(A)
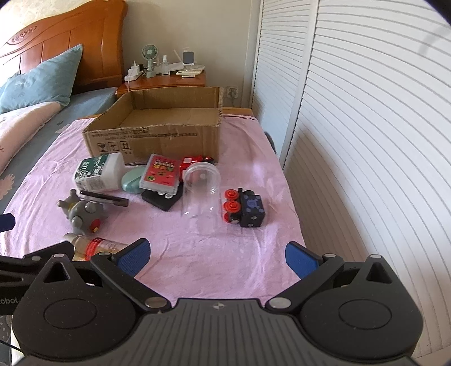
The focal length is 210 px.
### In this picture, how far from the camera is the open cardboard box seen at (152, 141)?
327 mm

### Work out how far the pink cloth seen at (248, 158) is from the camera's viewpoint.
385 mm

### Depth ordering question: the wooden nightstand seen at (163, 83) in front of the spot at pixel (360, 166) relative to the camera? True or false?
False

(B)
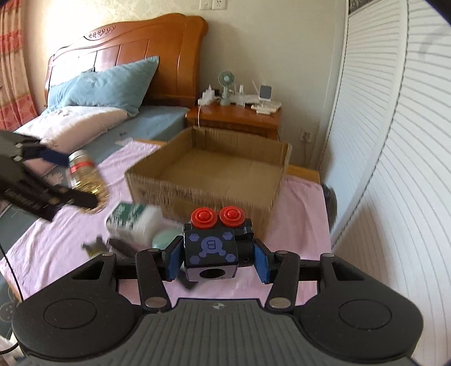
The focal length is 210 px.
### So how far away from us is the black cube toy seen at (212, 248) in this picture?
122 mm

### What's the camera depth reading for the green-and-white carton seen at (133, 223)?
292 mm

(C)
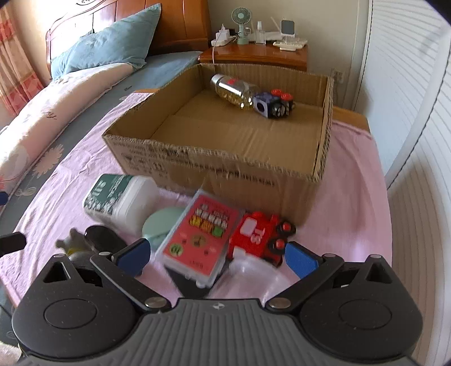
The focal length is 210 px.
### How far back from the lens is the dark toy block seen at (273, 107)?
283 mm

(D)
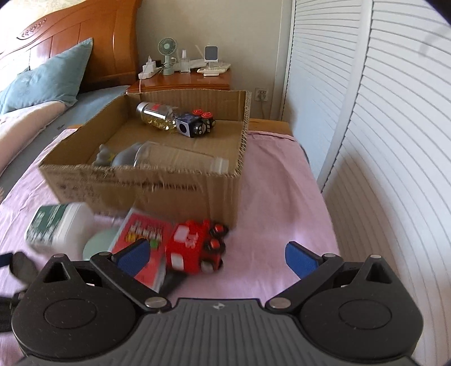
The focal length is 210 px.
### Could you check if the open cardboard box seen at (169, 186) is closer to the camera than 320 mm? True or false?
True

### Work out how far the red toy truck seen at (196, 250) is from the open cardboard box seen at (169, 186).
60 mm

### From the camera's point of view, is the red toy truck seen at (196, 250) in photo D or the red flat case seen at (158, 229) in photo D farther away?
The red flat case

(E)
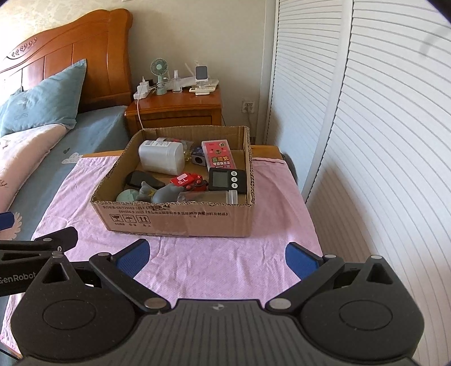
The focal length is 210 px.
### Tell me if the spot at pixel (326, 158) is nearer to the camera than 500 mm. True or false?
False

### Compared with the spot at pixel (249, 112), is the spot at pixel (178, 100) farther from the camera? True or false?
False

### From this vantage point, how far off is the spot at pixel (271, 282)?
267 mm

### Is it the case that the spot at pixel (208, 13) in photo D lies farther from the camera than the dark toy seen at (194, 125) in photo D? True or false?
True

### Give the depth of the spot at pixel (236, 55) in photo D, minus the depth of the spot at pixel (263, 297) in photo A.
811 mm

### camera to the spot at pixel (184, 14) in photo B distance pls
969 mm

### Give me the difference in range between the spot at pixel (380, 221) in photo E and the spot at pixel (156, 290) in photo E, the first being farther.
104 mm

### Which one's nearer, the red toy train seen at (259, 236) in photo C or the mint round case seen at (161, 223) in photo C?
The red toy train

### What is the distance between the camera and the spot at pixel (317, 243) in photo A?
548 mm

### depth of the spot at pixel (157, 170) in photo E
410 mm

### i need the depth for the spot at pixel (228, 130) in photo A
458 mm

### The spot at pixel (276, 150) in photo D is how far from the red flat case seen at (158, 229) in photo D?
223 mm

